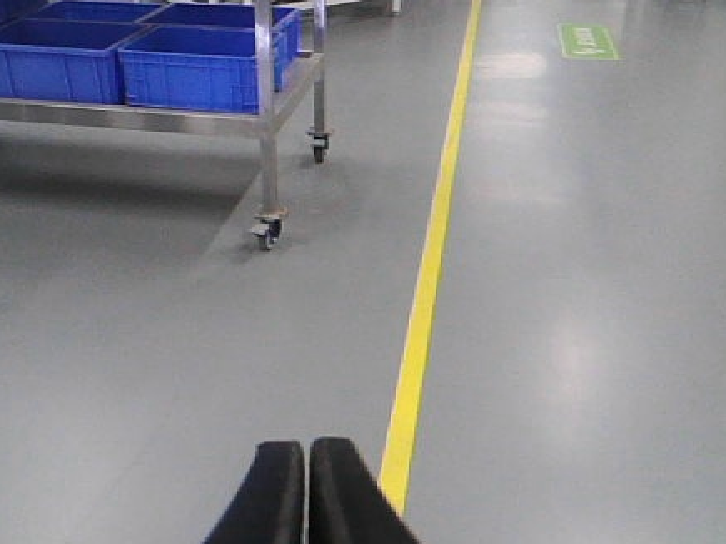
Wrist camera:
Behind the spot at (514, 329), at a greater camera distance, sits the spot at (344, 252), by 1 ft.
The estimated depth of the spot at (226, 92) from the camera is 7 ft.
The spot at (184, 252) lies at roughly 8 ft from the camera.
